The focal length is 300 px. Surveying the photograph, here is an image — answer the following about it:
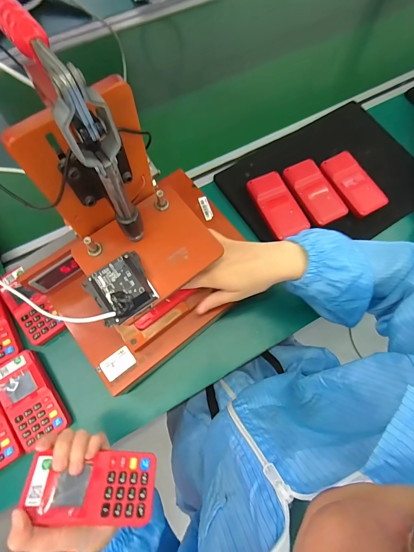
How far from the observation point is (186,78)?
886 millimetres

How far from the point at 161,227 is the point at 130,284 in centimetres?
8.2

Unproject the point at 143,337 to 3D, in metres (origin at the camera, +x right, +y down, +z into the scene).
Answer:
(-0.077, 0.076, 0.365)

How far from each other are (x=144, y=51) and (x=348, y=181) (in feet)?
2.178

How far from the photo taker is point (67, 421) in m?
0.403

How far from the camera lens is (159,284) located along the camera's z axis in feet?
1.036

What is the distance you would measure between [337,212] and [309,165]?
9.7 cm

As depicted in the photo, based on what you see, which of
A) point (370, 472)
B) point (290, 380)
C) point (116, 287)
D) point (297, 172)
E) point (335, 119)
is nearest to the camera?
point (370, 472)

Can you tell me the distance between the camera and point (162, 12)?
0.703 m

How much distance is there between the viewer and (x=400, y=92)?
2.061 feet

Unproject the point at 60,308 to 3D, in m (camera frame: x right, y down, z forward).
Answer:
(-0.201, 0.044, 0.408)

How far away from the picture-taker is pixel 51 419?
396 mm

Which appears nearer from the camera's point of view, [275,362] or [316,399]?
[316,399]

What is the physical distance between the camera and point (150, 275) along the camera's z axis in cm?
31.8

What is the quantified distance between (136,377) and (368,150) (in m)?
0.582

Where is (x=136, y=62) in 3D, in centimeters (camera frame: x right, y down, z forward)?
(-19.0, -57.9, 80.5)

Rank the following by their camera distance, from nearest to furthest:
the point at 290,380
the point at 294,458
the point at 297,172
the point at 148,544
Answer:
the point at 294,458
the point at 148,544
the point at 290,380
the point at 297,172

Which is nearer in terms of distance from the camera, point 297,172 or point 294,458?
point 294,458

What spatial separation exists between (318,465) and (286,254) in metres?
0.213

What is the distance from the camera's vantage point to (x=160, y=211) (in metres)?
0.342

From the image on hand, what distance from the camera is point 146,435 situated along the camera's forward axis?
1012mm

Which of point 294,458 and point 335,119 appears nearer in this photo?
point 294,458

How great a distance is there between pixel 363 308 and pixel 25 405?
467 mm
